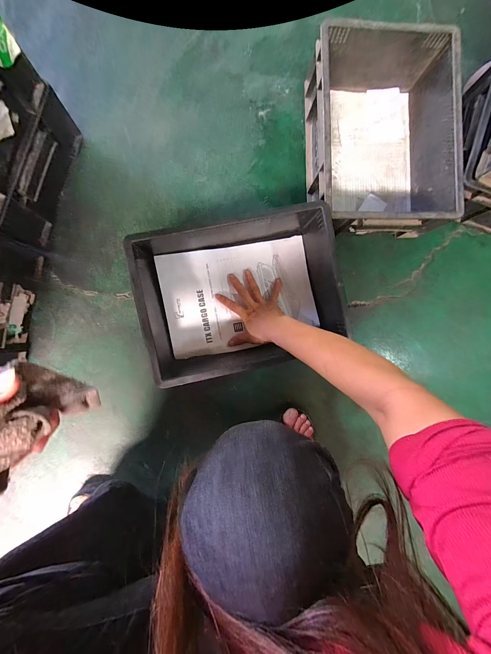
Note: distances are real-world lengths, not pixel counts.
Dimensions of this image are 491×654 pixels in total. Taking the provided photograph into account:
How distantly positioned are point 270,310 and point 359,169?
0.37m

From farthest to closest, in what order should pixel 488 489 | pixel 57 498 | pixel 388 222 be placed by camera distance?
pixel 57 498, pixel 388 222, pixel 488 489

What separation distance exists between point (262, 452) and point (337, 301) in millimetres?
325

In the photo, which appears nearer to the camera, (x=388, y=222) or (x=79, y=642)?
(x=79, y=642)

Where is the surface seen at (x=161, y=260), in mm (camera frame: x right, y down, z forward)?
(-158, -126, 501)

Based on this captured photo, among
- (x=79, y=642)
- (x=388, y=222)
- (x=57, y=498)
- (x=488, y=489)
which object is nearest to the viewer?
(x=488, y=489)

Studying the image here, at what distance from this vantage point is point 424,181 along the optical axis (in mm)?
530

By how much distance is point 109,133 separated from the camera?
53.0cm

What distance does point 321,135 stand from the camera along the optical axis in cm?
45.0

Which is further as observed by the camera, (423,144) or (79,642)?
(423,144)

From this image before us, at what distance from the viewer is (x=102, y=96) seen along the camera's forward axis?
0.53 metres

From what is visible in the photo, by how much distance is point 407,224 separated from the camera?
0.47 m

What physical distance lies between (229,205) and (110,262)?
27.0cm

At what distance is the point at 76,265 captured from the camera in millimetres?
521

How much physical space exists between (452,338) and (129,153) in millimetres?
794

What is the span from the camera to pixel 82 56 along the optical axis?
1.751ft

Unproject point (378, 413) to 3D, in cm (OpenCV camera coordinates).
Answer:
(15.0, 9.7, 29.8)

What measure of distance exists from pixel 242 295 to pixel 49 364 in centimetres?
40.0

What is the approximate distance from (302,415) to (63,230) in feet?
1.96

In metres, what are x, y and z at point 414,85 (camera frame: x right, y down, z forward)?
(0.349, -0.498, 0.545)

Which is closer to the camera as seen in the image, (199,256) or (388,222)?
(388,222)

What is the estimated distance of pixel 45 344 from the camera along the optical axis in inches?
20.30

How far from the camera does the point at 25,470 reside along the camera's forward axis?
518 mm
